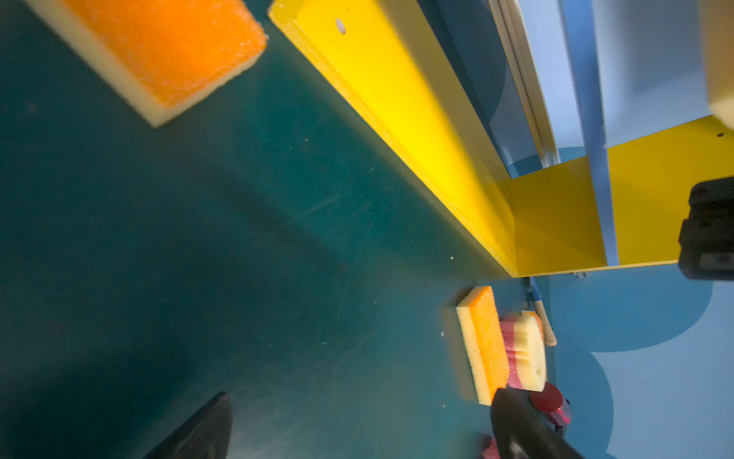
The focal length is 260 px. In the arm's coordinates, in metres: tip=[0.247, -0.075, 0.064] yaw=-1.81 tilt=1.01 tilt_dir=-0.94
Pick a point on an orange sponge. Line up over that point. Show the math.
Orange sponge: at (166, 50)
Where the gripper would land: (277, 382)
Gap right in the picture: about -0.068 m
Gap up in the picture: about 0.122 m
Picture right, in the arm's axes = (cos(yaw), sin(yaw)) = (cos(-1.81), sin(-1.81)) = (-0.237, -0.972)
Picture up, in the arm's axes = (-sin(yaw), cos(yaw)) = (0.972, -0.237)
Move = gap right * picture right + gap up * picture up = -0.068 * (-0.237, -0.972) + 0.122 * (0.972, -0.237) = (0.135, 0.037) m
New position = tip + move = (0.247, -0.075) + (0.135, 0.037) = (0.382, -0.038) m
Length of the move = sqrt(0.135^2 + 0.037^2) = 0.140 m
Lined up already (within 0.02 m)? 0.140 >= 0.02, so no
